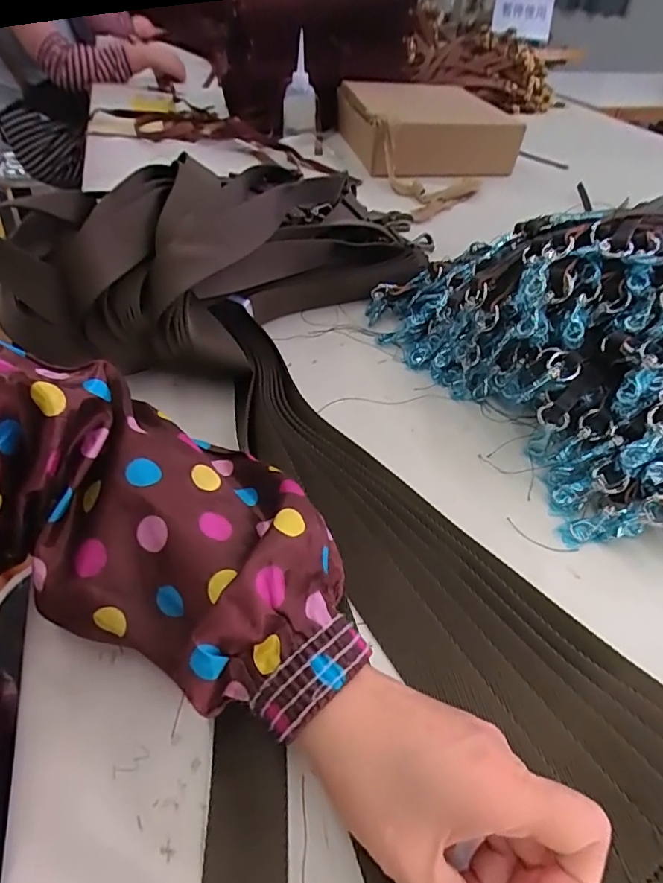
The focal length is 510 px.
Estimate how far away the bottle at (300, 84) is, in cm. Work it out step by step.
Edge pixels: (301, 31), (301, 133)
True span ≈ 18.6 cm
Span in pixels = 133 - 31 = 102 px
Depth = focal length × true span / span in pixels = 510 × 18.6 / 102 = 93.0 cm
